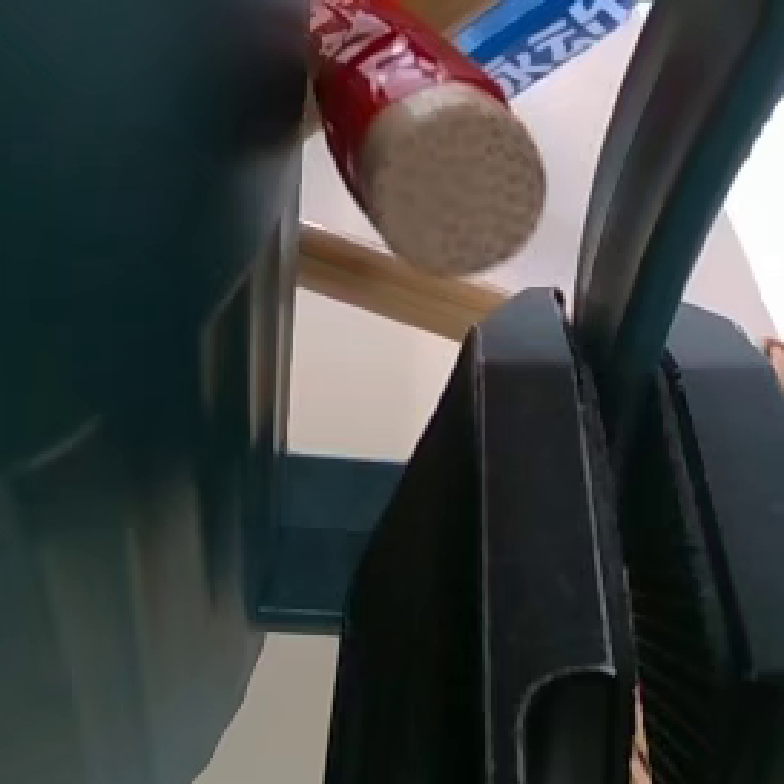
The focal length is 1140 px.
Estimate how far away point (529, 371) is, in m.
0.075
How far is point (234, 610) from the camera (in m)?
0.102
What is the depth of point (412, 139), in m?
0.066
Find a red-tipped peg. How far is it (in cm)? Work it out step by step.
Position in the image: (426, 139)
Edges: (336, 163), (477, 69)
Apparent span = √((477 − 336)² + (163 − 69)²) = 169 px
True span ≈ 1.0 cm
Distance = focal length × true span ÷ apparent span = 1140 × 1.0 ÷ 169 = 6.7 cm
